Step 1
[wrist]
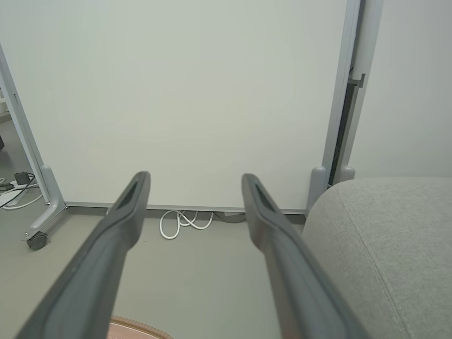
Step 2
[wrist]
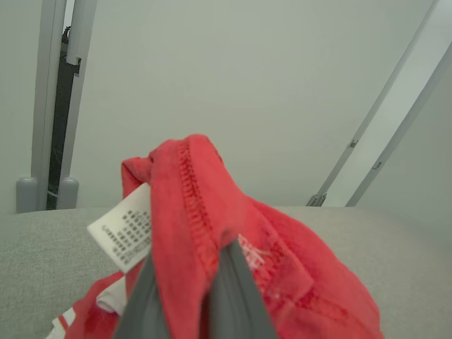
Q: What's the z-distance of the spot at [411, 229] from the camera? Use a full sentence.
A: The range from the camera to the spot at [411, 229] is 674 mm.
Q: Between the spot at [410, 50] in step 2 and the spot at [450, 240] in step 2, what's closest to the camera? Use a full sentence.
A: Of the spot at [410, 50] in step 2 and the spot at [450, 240] in step 2, the shallower in depth is the spot at [450, 240] in step 2.
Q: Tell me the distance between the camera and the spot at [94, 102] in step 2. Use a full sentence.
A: The distance between the lens and the spot at [94, 102] in step 2 is 434 mm.
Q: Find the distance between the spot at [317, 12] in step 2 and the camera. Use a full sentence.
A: The estimated depth of the spot at [317, 12] in step 2 from the camera is 592 mm.
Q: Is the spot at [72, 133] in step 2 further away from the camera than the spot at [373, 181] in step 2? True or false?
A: False.
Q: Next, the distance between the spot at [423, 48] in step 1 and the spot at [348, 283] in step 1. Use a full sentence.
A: The distance from the spot at [423, 48] in step 1 to the spot at [348, 283] in step 1 is 593 mm.
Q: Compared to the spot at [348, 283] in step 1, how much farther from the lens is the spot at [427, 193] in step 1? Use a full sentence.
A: Depth-wise, the spot at [427, 193] in step 1 exceeds the spot at [348, 283] in step 1 by 79 mm.
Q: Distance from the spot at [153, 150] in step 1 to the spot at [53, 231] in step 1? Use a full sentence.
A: As the crow flies, the spot at [53, 231] in step 1 to the spot at [153, 150] in step 1 is 537 mm.
